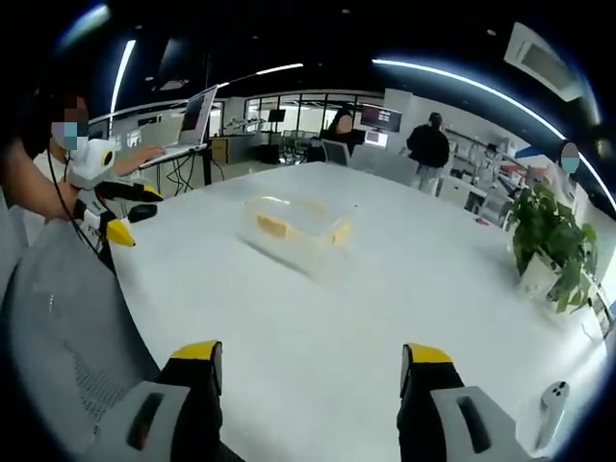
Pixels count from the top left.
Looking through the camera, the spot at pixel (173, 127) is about 11.6 feet away.
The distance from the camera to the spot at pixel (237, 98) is 14.2 feet.
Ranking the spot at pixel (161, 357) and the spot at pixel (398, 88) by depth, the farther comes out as the spot at pixel (398, 88).
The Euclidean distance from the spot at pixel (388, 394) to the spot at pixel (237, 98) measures 20.9 feet.
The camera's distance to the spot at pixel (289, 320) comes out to 0.8 feet.
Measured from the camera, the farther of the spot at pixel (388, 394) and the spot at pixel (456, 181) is the spot at pixel (456, 181).
